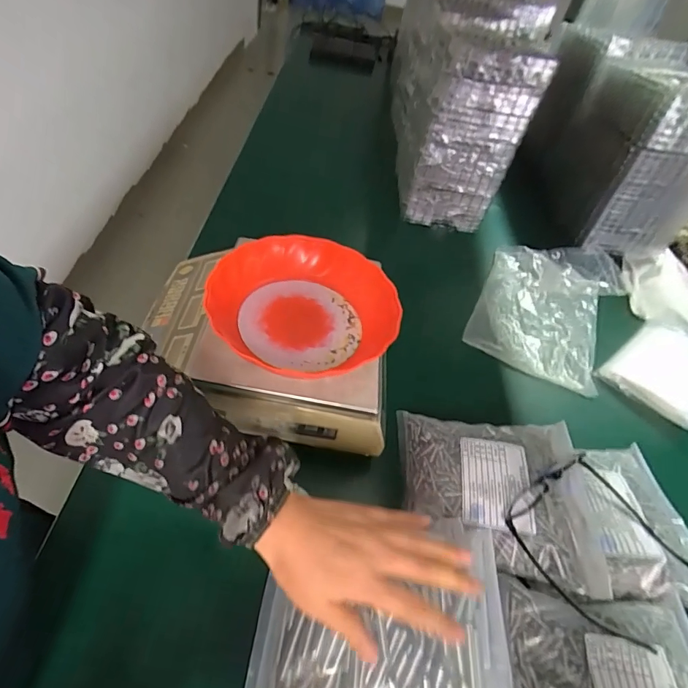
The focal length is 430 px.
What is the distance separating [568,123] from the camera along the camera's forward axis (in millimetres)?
1092

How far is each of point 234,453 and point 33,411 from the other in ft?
0.449

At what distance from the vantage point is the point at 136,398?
280 mm

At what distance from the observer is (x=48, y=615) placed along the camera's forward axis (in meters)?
0.347

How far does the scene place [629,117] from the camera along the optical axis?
0.841 m

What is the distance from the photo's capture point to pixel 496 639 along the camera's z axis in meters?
0.375

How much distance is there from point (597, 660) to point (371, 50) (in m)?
1.950

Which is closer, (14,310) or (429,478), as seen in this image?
(14,310)

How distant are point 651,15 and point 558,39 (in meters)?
0.790

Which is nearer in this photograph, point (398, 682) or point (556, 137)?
point (398, 682)

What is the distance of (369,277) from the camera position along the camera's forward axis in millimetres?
515

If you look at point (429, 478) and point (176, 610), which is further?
point (429, 478)

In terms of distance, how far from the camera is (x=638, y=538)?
0.485 metres

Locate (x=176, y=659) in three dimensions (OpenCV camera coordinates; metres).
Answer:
(-0.159, 0.296, 0.385)

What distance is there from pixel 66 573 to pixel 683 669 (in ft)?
1.864

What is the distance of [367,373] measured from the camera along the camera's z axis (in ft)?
1.540

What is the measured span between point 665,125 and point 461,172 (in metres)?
0.316

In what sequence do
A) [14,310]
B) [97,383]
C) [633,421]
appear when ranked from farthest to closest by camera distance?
[633,421]
[97,383]
[14,310]

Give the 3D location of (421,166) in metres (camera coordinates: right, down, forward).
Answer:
(0.141, -0.343, 0.843)

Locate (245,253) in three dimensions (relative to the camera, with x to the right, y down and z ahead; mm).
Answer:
(-116, -105, 480)

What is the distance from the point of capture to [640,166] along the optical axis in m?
0.828

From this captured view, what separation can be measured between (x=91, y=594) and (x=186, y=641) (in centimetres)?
10.1

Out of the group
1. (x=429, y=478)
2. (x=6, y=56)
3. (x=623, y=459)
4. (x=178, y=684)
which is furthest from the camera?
(x=6, y=56)
